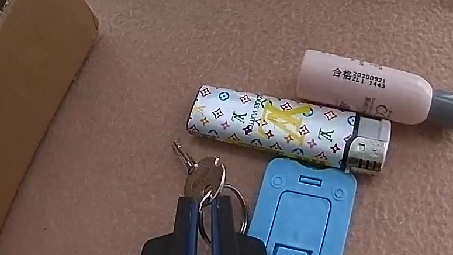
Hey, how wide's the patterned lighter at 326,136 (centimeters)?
2.2 cm.
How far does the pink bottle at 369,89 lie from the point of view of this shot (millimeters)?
126 mm.
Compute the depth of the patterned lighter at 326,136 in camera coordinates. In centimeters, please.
13.1 cm.
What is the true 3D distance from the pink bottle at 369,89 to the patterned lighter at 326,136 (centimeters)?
2.4 cm.
